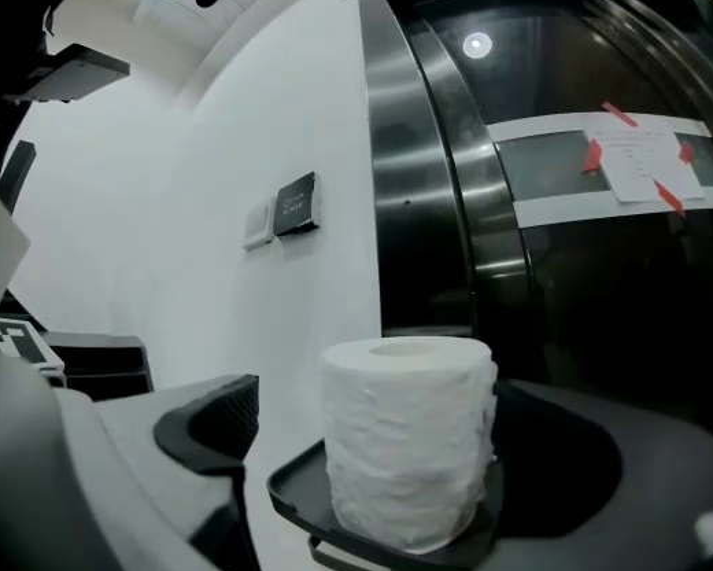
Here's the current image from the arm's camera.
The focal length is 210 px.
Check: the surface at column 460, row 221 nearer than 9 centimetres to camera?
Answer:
no
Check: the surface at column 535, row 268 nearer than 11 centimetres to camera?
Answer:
no
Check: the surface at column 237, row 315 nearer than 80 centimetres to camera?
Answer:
yes
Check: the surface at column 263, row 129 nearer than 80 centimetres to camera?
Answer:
yes
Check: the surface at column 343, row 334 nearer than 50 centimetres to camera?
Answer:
yes
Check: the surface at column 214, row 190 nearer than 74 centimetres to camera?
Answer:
yes
